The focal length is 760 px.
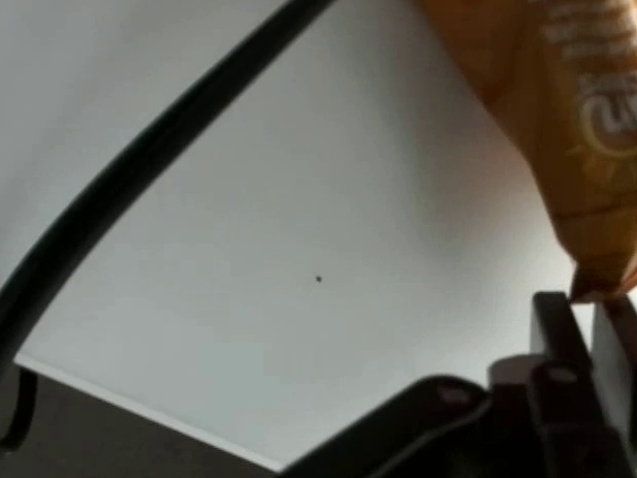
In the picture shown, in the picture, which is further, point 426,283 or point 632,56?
point 426,283

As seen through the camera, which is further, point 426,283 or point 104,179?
point 426,283

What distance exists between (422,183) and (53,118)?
7.7 centimetres

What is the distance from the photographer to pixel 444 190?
0.179 metres

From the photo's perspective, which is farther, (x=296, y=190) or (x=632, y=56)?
(x=296, y=190)

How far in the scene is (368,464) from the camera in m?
0.103

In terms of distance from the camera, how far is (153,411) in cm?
15.9

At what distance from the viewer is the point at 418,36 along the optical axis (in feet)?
0.573

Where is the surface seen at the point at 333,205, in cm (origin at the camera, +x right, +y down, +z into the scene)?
(0.4, -0.7, 17.0)

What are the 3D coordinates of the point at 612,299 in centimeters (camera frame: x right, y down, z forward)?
(6.2, 1.3, 15.2)

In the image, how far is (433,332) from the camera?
180 mm

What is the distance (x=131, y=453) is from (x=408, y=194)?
82.5 cm

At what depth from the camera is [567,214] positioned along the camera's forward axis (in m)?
0.151

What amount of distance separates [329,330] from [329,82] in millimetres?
55

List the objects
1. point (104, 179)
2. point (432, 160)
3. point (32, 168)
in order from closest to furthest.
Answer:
point (104, 179)
point (32, 168)
point (432, 160)

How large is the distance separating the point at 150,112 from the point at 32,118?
0.020 m

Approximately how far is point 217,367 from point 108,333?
2.2cm

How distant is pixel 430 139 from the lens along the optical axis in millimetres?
177

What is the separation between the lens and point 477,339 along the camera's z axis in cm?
18.4

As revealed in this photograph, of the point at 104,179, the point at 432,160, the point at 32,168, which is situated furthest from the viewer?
the point at 432,160

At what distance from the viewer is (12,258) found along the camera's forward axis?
14.9cm

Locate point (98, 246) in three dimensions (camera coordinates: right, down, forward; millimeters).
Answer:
(-41, 1, 154)

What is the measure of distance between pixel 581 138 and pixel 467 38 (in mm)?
32
